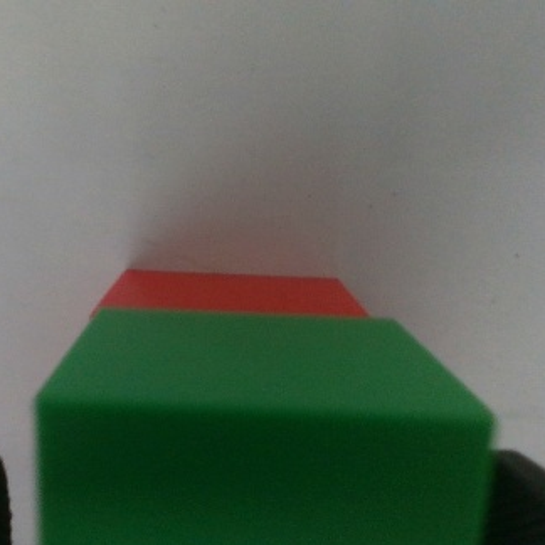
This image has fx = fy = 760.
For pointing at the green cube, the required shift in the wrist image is up.
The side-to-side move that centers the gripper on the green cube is 0.2 cm to the right.
